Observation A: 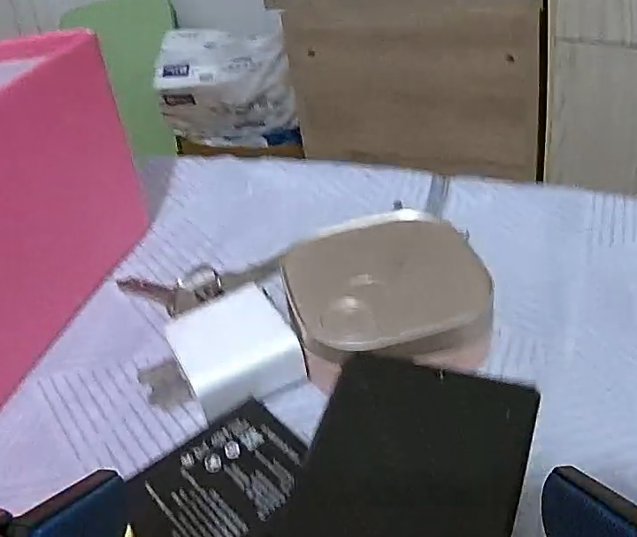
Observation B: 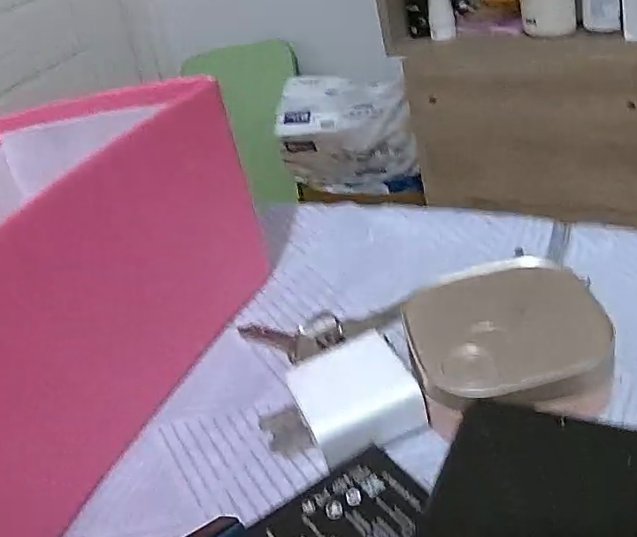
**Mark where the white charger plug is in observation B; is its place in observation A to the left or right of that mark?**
left

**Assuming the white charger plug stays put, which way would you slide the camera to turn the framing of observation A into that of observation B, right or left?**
left

